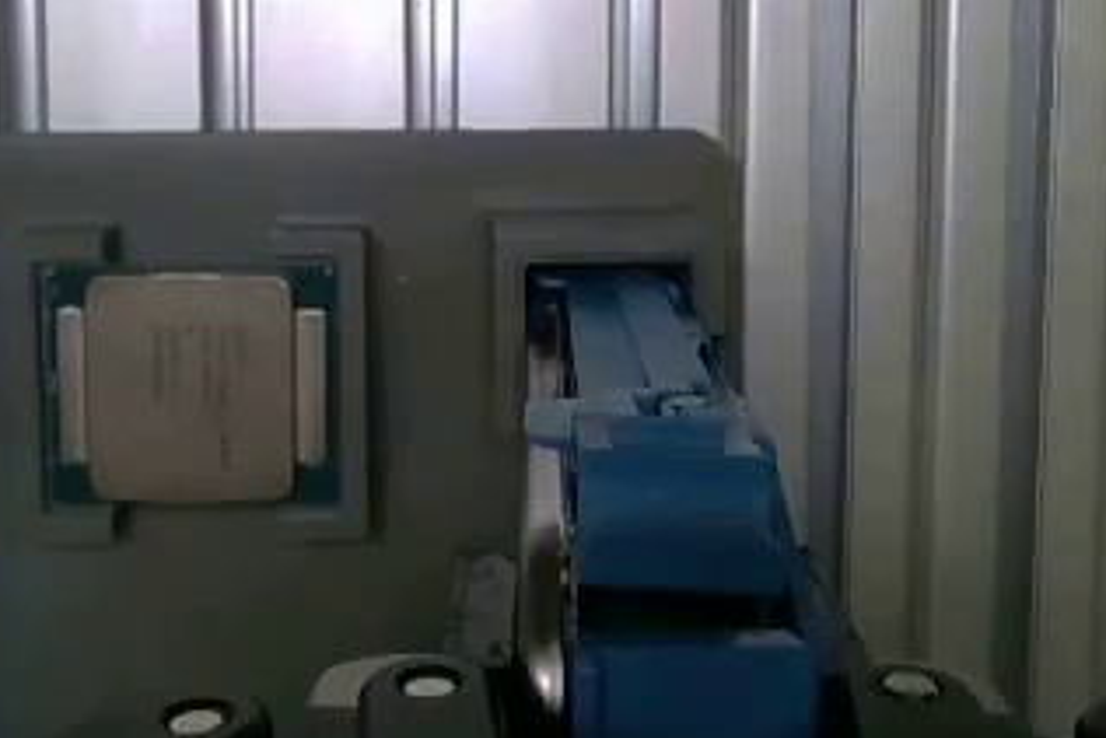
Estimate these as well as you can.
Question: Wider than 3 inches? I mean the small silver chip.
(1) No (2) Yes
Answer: (1) No

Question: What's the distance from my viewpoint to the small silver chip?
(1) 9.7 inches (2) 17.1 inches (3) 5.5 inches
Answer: (1) 9.7 inches

